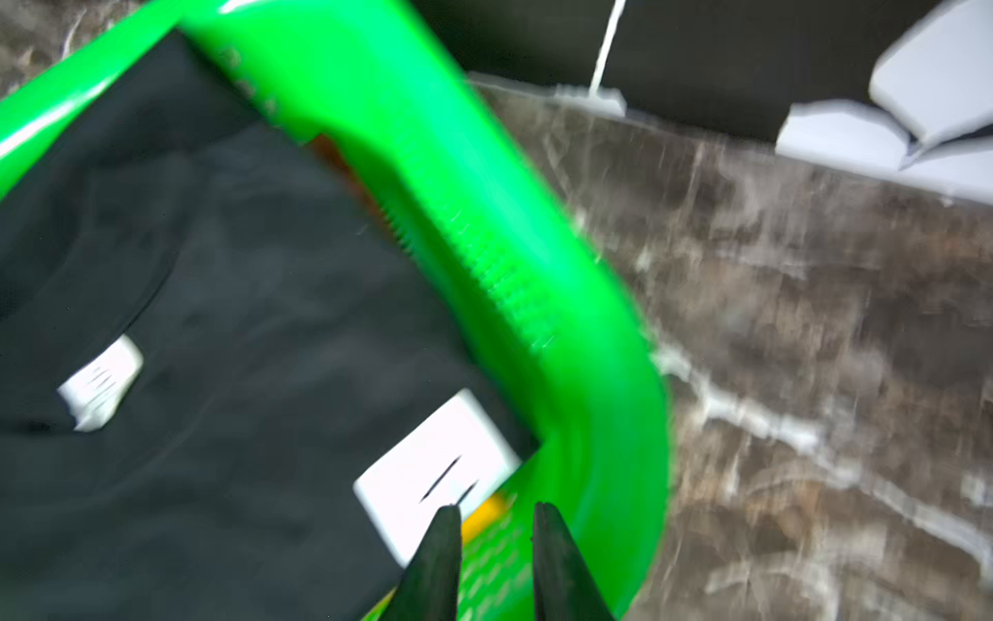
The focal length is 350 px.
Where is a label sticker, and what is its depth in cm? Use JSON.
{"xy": [450, 464], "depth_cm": 12.3}
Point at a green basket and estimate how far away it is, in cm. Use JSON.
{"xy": [346, 70], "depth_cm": 15.5}
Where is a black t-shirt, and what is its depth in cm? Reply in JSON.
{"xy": [184, 236], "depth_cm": 16.0}
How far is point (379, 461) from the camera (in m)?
0.126
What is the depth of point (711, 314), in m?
0.192
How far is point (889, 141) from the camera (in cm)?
18.8
